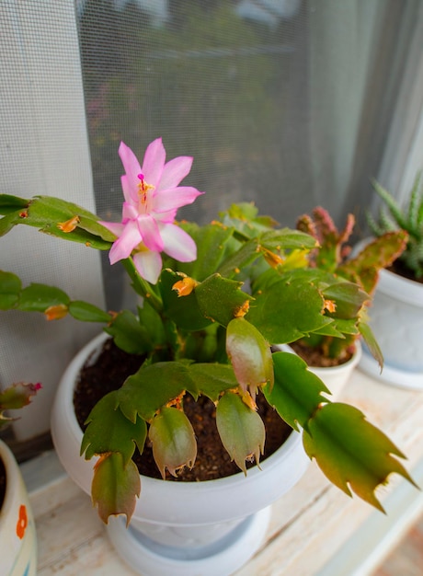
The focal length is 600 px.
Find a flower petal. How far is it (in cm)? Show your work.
Pixel: (175, 198)
Edge pixels: (153, 204), (203, 192)
Span in the image = √((203 - 153)² + (204 - 192)²) = 51 px
Physical span ≈ 2.6 cm
Depth = focal length · physical span / span in the image = 600 · 2.6 / 51 = 30.6 cm
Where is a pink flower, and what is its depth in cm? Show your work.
Pixel: (153, 210)
Edge pixels: (149, 280), (158, 138)
Span in the image = √((158 - 149)² + (280 - 138)²) = 142 px
Physical span ≈ 7.0 cm
Depth = focal length · physical span / span in the image = 600 · 7.0 / 142 = 29.6 cm
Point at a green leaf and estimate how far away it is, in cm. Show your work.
Pixel: (351, 451)
Edge pixels: (314, 415), (413, 483)
Span in the image = √((413 - 314)² + (483 - 415)²) = 120 px
Physical span ≈ 5.1 cm
Depth = focal length · physical span / span in the image = 600 · 5.1 / 120 = 25.5 cm
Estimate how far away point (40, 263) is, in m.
0.388
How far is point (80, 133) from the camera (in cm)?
37.4
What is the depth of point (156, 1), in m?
0.379
